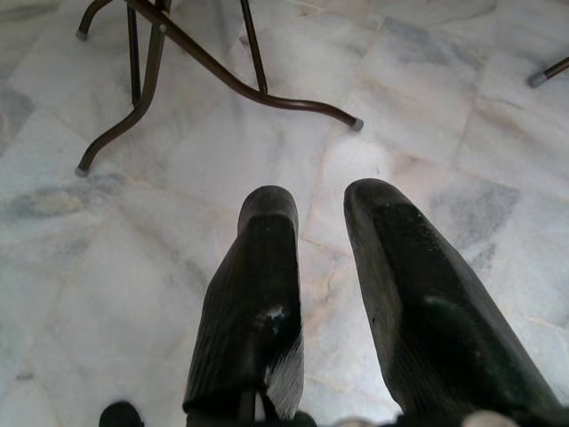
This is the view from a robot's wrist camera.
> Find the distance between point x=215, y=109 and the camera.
Around 0.838 meters
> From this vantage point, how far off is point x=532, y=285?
Around 0.659 meters
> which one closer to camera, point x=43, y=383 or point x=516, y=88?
Point x=43, y=383
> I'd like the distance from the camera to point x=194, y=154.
Around 0.801 meters
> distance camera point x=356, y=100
Around 0.825 meters
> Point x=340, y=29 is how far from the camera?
Around 0.894 meters
